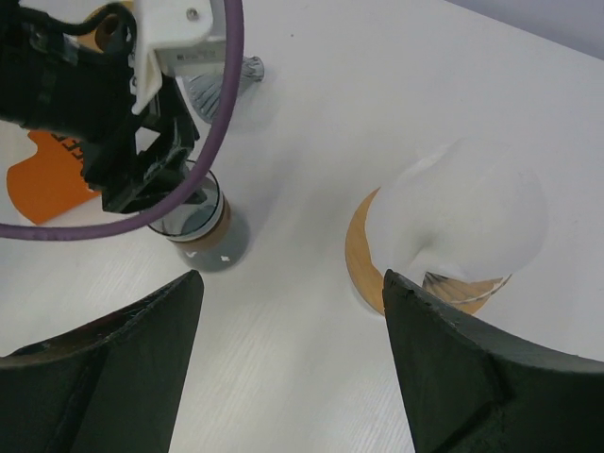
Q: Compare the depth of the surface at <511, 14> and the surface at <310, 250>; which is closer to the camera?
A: The surface at <310, 250>.
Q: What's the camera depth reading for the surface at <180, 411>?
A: 38.5 cm.
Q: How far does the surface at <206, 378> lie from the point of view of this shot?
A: 39.5 cm.
